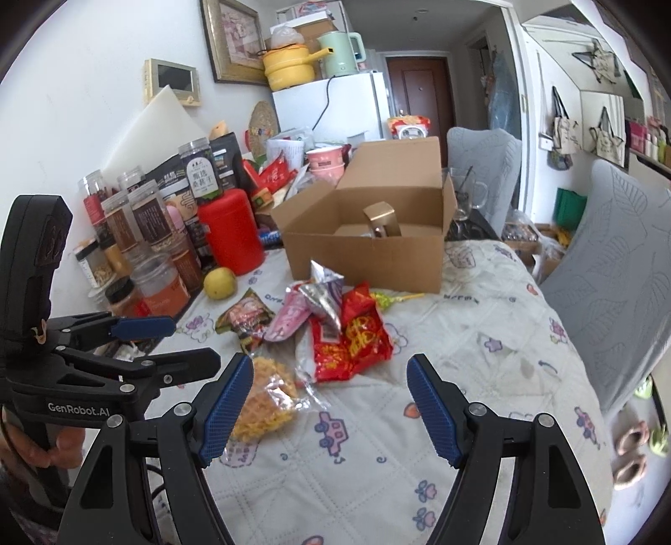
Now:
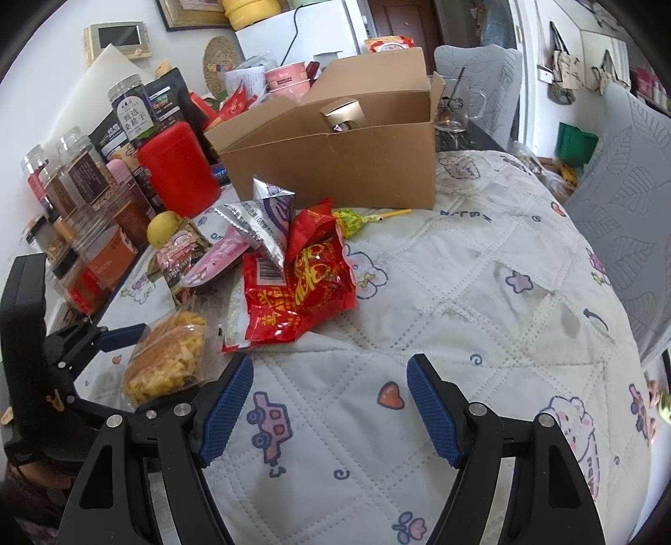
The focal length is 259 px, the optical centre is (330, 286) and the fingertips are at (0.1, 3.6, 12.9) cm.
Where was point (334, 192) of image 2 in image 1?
[369, 276]
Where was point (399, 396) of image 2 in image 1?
[417, 411]
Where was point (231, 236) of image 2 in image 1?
[293, 303]
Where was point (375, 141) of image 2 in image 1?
[404, 246]
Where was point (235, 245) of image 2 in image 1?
[299, 311]
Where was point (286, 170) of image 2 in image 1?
[336, 257]
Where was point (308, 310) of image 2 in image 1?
[358, 360]
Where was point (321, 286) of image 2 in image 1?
[370, 346]
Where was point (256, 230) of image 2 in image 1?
[324, 305]
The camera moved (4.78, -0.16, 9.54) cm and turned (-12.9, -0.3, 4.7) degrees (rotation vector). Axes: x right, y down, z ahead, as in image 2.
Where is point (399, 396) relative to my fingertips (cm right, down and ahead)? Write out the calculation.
In image 1: (417, 411)
Lens distortion: too large to triangulate
Estimated depth ≈ 12.3 cm
Right of the camera ≈ 3.6 cm
Down from the camera ≈ 5.8 cm
Offset = (right, down, depth) - fingertips = (3.6, 5.8, 12.3) - (0.1, 3.6, 12.9) = (3.5, 2.2, -0.6) cm
Between the fingers? no
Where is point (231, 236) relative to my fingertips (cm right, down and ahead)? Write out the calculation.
In image 1: (293, 303)
Lens distortion: too large to triangulate
Estimated depth ≈ 24.1 cm
Right of the camera ≈ -9.9 cm
Down from the camera ≈ -5.0 cm
Offset = (right, down, depth) - fingertips = (-9.9, -5.0, 24.1) - (0.1, 3.6, 12.9) = (-10.0, -8.6, 11.2) cm
Between the fingers? no
